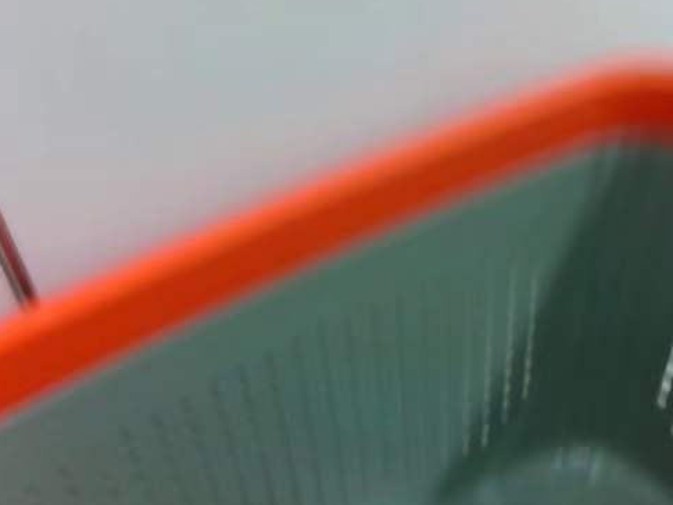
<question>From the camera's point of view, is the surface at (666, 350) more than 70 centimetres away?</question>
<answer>no</answer>
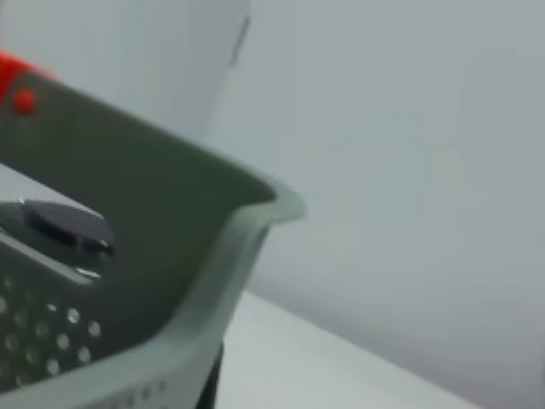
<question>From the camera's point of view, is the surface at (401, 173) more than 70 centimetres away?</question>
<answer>yes</answer>
